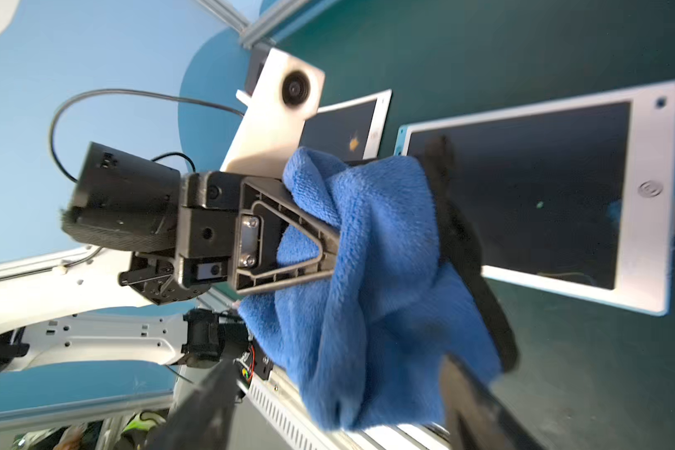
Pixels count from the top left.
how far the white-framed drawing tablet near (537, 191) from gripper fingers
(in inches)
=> ~12.2in
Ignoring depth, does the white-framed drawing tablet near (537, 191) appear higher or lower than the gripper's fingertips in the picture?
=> higher
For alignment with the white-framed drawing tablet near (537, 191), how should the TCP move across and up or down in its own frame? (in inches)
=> right: 8.6in / down: 0.8in
